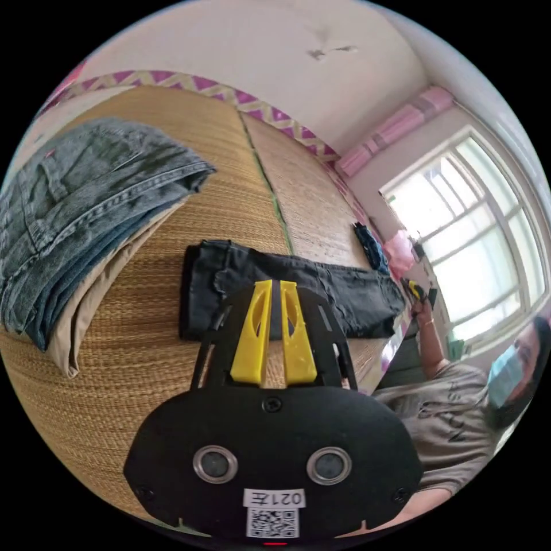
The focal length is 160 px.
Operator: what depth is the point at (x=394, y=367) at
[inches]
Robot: It's 61.1 in away.
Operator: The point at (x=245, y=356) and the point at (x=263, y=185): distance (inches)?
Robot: Approximately 25.6 in.
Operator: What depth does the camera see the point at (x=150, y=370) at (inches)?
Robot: Maybe 7.2 in.
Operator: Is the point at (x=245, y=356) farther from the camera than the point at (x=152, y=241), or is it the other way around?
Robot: I'd go with the point at (x=152, y=241).
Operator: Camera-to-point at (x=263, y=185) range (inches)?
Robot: About 22.6 in from the camera.
